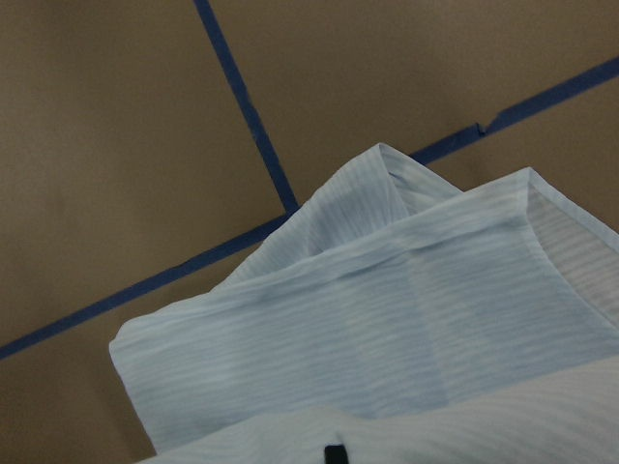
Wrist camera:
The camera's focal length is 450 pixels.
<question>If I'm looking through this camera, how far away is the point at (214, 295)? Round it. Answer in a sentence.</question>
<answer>It's about 31 cm away.</answer>
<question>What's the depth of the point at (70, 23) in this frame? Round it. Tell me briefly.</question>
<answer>Roughly 34 cm.</answer>
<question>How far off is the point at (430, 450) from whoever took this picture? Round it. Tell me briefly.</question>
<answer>About 18 cm.</answer>
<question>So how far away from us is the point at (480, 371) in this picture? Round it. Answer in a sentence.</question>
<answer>The camera is 26 cm from the point at (480, 371).</answer>
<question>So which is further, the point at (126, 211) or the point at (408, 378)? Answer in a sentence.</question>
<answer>My answer is the point at (126, 211).</answer>
